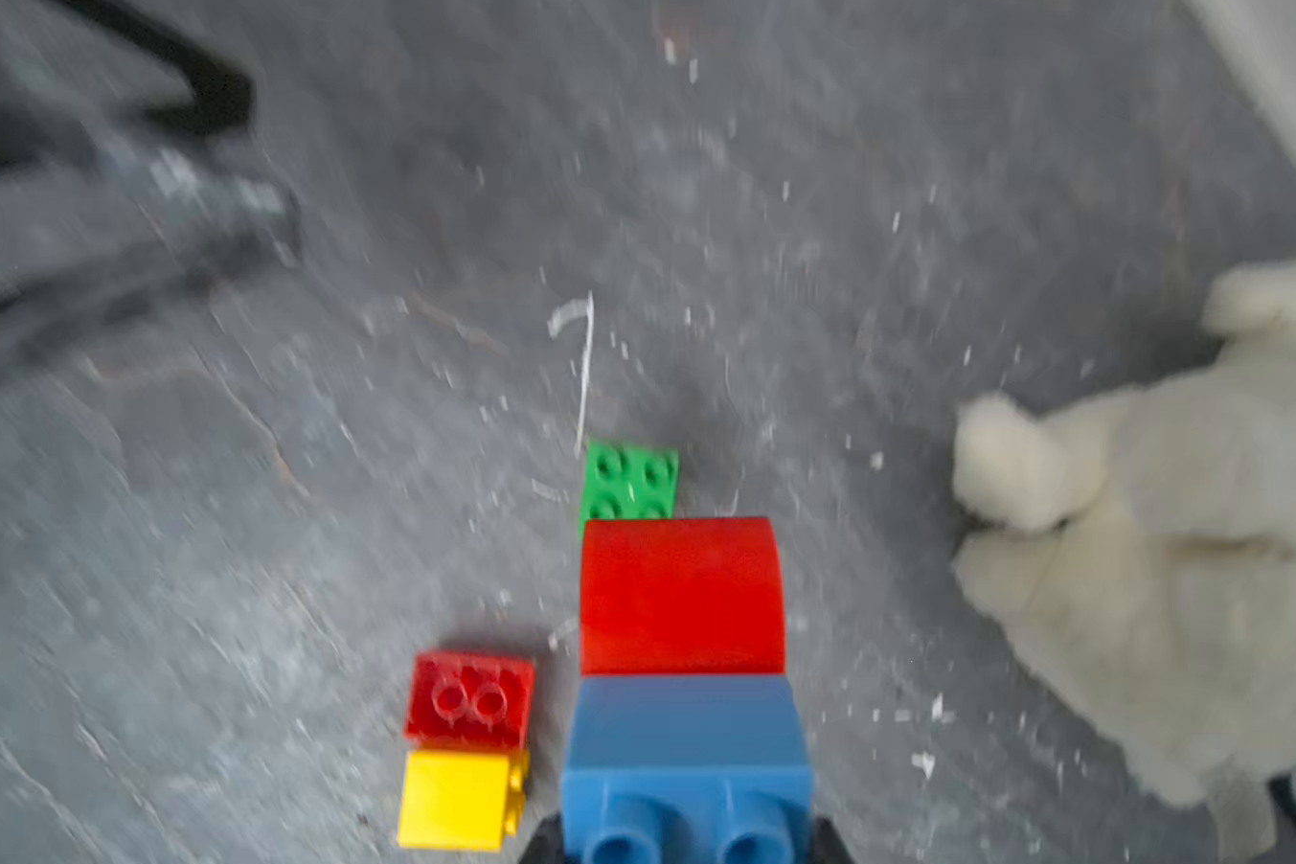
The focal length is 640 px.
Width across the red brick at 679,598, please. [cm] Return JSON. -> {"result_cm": 3.1}
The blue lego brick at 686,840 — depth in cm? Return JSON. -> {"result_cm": 7.9}
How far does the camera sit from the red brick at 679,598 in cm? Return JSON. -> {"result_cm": 9.9}
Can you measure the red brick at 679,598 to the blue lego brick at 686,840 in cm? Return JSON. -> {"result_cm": 3.1}
